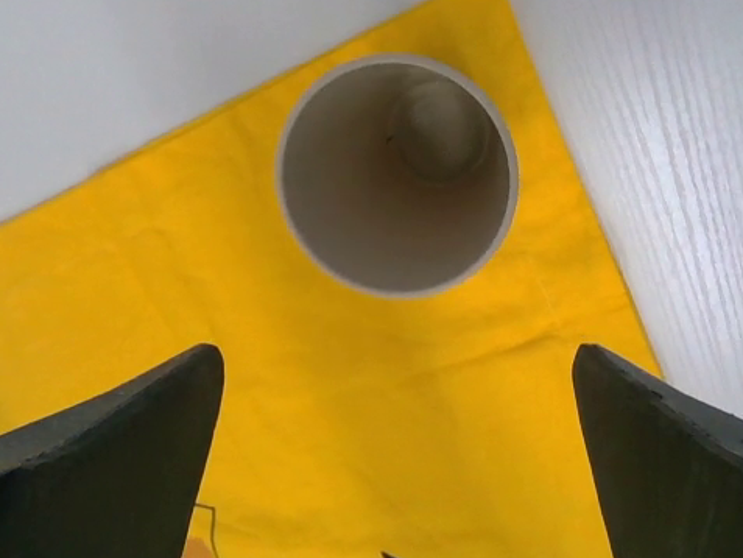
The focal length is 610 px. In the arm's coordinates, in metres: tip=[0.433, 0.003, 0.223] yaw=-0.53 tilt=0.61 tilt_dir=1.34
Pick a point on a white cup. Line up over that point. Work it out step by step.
White cup: pixel (396, 161)
Going straight down, the gripper lands at: (450, 246)
Offset right in the picture ≈ -0.043 m
Offset up in the picture ≈ 0.021 m
Picture right, in the arm's axes = (cos(yaw), sin(yaw)) = (cos(-0.53), sin(-0.53)) = (0.863, -0.506)
Picture up, in the arm's axes = (-sin(yaw), cos(yaw)) = (0.506, 0.863)
Move = offset right × picture right + offset up × picture up = -0.043 × (0.863, -0.506) + 0.021 × (0.506, 0.863) = (-0.026, 0.040) m
Goal = tip + move = (0.433, 0.003) + (-0.026, 0.040) = (0.407, 0.043) m
Distance to move = √((-0.026)² + 0.040²) = 0.048 m
Lined up already (within 0.02 m)? 0.048 ≥ 0.02, so no
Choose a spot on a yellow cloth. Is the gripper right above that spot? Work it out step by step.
Yellow cloth: pixel (405, 430)
Going straight down, the gripper lands at: (450, 246)
Offset right in the picture ≈ -0.037 m
Offset up in the picture ≈ -0.153 m
Picture right, in the arm's axes = (cos(yaw), sin(yaw)) = (cos(-0.53), sin(-0.53)) = (0.863, -0.506)
Picture up, in the arm's axes = (-sin(yaw), cos(yaw)) = (0.506, 0.863)
Move = offset right × picture right + offset up × picture up = -0.037 × (0.863, -0.506) + (-0.153) × (0.506, 0.863) = (-0.109, -0.113) m
Goal = tip + move = (0.433, 0.003) + (-0.109, -0.113) = (0.324, -0.110) m
Distance to move = √((-0.109)² + (-0.113)²) = 0.157 m
Lined up (within 0.02 m)? 0.157 ≥ 0.02, so no
